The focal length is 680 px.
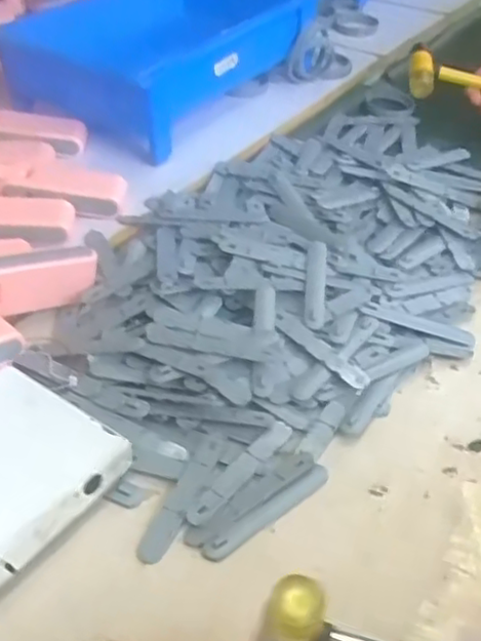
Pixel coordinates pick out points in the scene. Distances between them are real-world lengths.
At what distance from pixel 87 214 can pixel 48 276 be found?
114mm

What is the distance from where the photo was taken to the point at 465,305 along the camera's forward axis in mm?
545

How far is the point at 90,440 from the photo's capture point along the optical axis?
1.328ft

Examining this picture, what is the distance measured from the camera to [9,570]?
1.162ft

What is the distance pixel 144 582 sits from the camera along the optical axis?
0.373 m

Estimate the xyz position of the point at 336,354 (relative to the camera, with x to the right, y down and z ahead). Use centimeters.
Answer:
(6.8, 2.4, 47.8)

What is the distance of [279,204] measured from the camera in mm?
615

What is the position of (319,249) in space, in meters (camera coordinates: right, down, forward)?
(0.064, -0.056, 0.557)

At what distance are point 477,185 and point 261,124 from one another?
263 millimetres

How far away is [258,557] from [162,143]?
1.403 feet

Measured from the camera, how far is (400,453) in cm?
44.1

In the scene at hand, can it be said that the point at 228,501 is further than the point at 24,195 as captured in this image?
No

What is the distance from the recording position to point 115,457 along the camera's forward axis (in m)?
0.400

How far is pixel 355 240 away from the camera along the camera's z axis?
58.3 centimetres

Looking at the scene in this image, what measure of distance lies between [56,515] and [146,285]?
21.1 centimetres

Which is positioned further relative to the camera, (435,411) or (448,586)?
(435,411)

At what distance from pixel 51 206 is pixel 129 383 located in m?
0.211

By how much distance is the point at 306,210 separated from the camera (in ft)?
1.987

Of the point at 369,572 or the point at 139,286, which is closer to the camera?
the point at 369,572

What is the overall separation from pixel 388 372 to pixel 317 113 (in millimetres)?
407

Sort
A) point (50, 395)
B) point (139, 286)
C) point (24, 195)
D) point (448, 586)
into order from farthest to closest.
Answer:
point (24, 195) > point (139, 286) > point (50, 395) > point (448, 586)

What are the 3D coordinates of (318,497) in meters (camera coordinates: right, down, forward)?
(0.048, 0.110, 0.414)

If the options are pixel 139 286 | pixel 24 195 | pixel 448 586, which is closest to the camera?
pixel 448 586
